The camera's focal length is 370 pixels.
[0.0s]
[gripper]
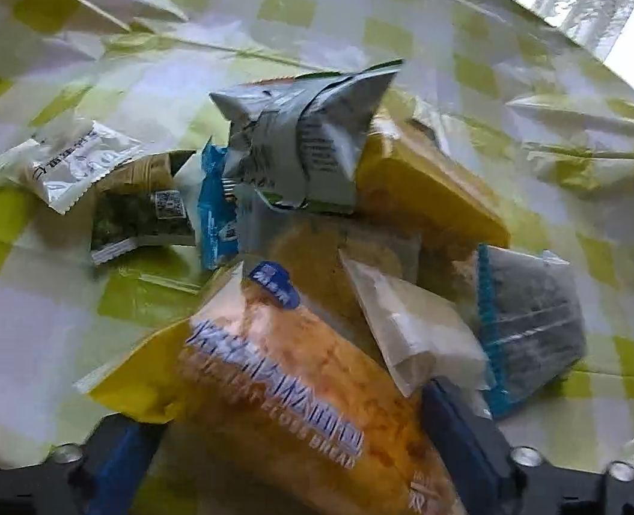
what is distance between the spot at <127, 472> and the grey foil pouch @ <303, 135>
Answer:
My estimate is 119 mm.
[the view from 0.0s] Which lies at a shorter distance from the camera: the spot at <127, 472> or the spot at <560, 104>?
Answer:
The spot at <127, 472>, by the look of it.
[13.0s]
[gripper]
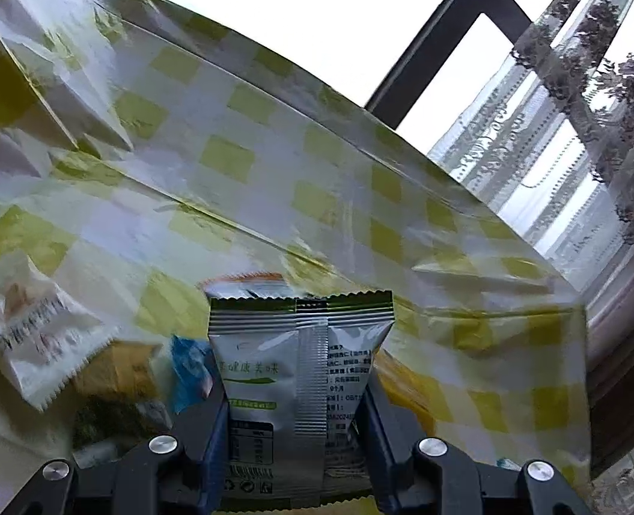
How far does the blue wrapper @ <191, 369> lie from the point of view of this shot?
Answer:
Approximately 168 mm.
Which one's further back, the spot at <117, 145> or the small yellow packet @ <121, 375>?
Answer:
The spot at <117, 145> is deeper.
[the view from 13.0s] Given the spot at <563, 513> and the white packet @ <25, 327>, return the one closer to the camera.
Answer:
The spot at <563, 513>, it seems.
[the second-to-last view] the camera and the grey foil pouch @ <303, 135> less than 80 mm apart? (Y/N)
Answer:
N.
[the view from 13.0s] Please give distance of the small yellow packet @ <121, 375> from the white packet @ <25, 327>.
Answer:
51 mm or so.
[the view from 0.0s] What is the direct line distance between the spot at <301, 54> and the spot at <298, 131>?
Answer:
approx 236 mm
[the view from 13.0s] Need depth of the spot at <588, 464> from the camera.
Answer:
That's 336 mm.
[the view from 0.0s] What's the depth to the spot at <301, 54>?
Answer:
315 mm or so.
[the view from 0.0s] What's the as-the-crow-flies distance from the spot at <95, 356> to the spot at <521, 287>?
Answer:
193 mm or so.
